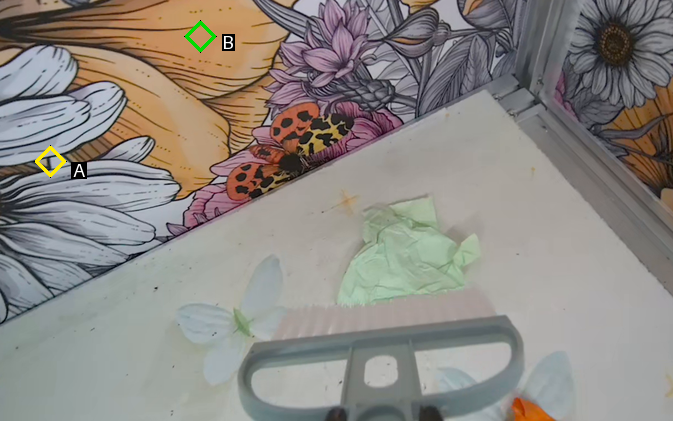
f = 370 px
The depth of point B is 294 mm.
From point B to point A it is 151 mm.
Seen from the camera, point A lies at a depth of 324 mm.
